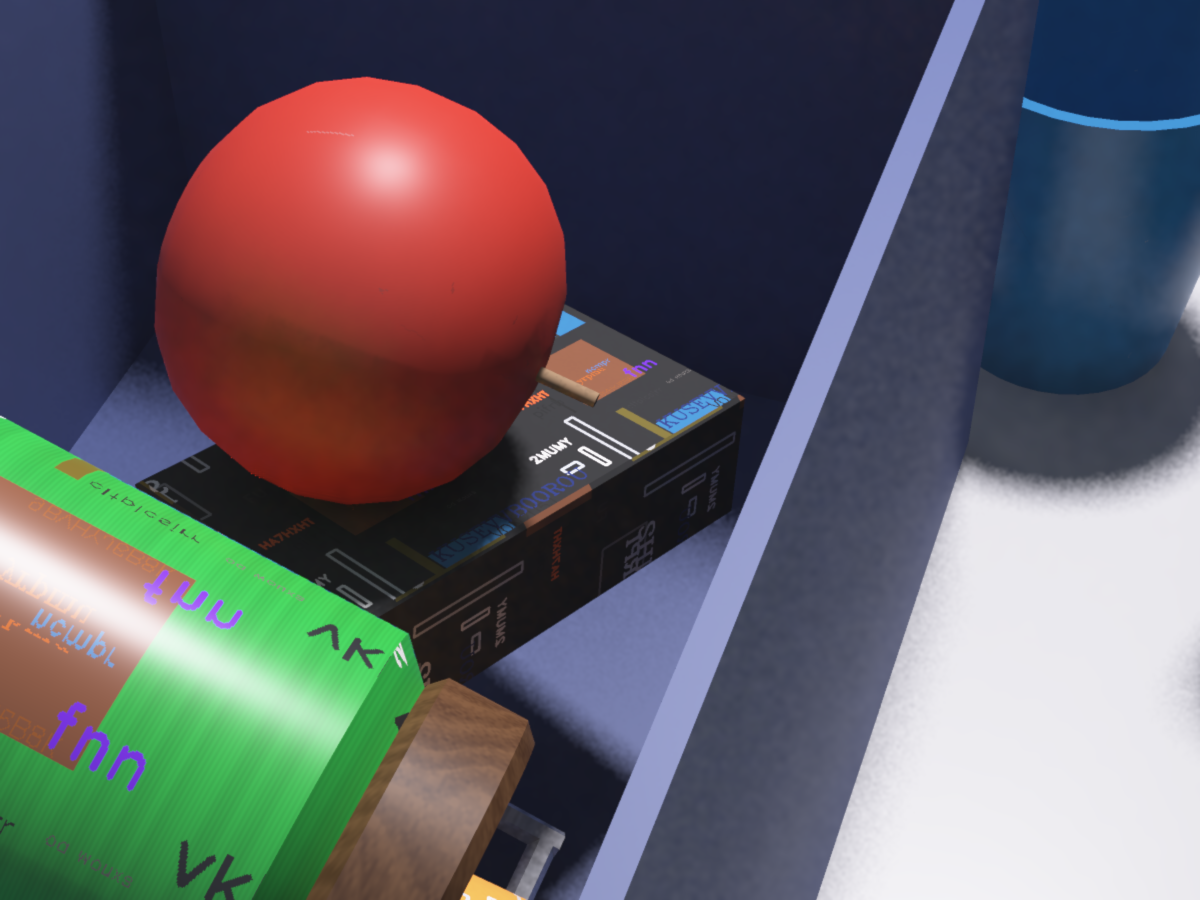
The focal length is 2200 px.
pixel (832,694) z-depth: 37.0cm
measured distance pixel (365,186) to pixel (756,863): 11.6cm
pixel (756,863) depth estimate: 32.8cm
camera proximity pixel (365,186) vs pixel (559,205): pixel (365,186)
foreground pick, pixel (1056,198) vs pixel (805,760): pixel (805,760)
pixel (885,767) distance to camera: 44.9cm
